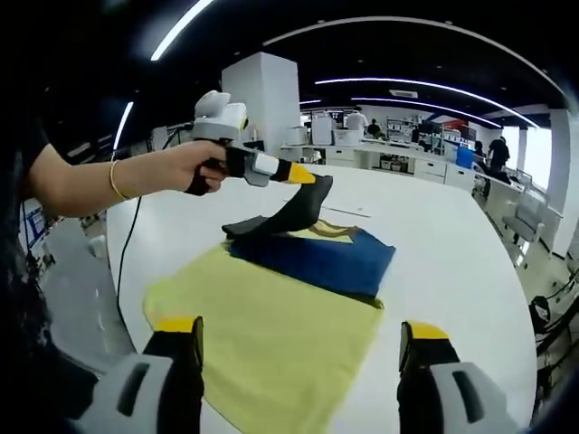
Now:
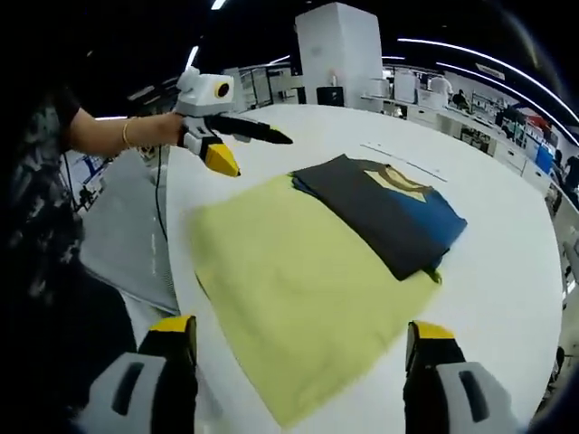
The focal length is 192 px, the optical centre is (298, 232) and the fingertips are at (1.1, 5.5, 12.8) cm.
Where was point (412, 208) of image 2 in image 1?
[343, 250]
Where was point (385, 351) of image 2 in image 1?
[353, 376]
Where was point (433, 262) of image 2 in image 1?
[373, 292]
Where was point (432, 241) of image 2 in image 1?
[367, 274]
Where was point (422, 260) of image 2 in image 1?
[361, 293]
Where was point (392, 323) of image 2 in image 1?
[352, 352]
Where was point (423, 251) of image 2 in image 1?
[363, 284]
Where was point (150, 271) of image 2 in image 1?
[103, 350]
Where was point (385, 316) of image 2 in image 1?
[345, 347]
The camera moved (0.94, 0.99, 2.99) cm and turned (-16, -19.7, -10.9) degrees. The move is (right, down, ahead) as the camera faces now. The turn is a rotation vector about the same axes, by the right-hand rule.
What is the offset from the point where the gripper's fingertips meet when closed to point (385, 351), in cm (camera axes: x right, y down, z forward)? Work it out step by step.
Match in image 1: (353, 376)
Lens distortion: too large to triangulate
Depth by eye ~ 14.8 cm
Right of the camera ~ 8.6 cm
Down from the camera ~ 11.7 cm
Offset = (right, down, depth) - fingertips = (8.6, 11.7, 14.8) - (1.1, 5.5, 12.8) = (7.5, 6.2, 2.0) cm
Between the fingers? no
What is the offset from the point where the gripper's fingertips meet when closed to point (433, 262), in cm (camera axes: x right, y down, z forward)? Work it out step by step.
Match in image 1: (373, 292)
Lens distortion: too large to triangulate
Depth by eye ~ 20.1 cm
Right of the camera ~ 17.5 cm
Down from the camera ~ 3.9 cm
Offset = (right, down, depth) - fingertips = (17.5, 3.9, 20.1) - (1.1, 5.5, 12.8) = (16.4, -1.6, 7.3) cm
Between the fingers? no
